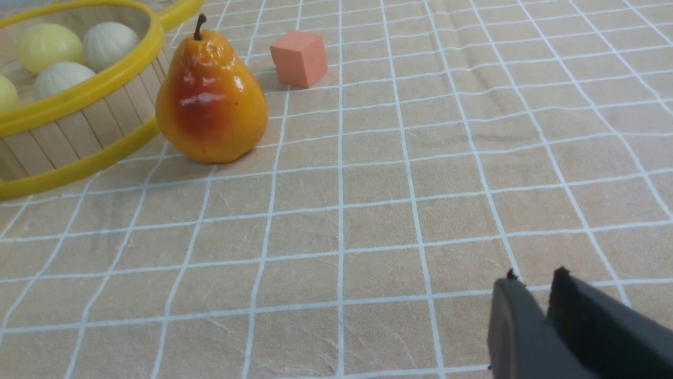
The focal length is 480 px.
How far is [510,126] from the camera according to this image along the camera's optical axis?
36.0 centimetres

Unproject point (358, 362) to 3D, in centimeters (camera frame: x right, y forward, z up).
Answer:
(0.6, 23.4, -8.0)

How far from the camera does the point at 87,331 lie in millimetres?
267

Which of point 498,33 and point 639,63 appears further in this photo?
point 498,33

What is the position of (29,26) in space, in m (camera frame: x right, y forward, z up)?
(-0.323, 0.486, 0.175)

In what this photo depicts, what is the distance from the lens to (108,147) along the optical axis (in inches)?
14.89

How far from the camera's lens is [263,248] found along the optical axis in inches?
11.74

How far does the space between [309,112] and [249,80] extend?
0.249 feet

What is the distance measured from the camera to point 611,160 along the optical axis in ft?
1.045

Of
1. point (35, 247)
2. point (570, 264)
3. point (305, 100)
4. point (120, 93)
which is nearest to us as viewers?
point (570, 264)

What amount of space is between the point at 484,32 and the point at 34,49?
0.437 meters

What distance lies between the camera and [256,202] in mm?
331

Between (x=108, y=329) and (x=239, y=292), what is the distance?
7.4 cm

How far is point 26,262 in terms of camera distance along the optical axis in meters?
0.314

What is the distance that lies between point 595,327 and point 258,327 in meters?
0.197

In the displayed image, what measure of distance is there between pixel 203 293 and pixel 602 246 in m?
0.228

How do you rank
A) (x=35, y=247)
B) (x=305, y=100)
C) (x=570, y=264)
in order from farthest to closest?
(x=305, y=100) → (x=35, y=247) → (x=570, y=264)

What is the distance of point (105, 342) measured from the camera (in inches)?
10.26

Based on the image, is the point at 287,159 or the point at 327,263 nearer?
the point at 327,263

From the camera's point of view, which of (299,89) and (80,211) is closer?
(80,211)

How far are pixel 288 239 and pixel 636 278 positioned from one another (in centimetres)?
19.5

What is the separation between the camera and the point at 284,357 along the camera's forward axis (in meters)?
0.241

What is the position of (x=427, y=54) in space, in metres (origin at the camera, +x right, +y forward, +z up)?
(0.078, 0.461, 0.139)
